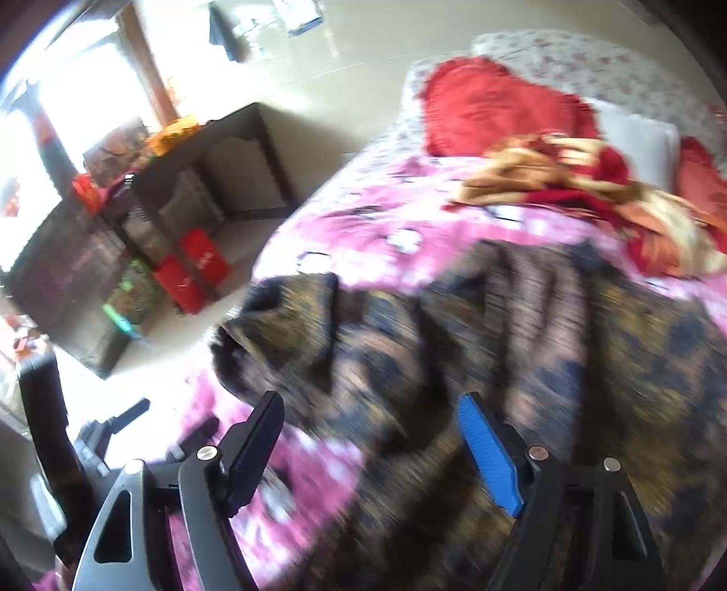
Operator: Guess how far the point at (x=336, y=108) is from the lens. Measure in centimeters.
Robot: ~102.7 cm
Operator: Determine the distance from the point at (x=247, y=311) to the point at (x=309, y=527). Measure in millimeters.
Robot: ~216 mm
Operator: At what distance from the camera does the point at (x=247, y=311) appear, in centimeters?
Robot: ~27.6 cm
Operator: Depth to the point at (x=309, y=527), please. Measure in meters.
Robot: ~0.171 m
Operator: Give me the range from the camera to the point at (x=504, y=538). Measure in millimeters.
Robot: ~126 mm
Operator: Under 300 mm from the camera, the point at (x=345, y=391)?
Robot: yes
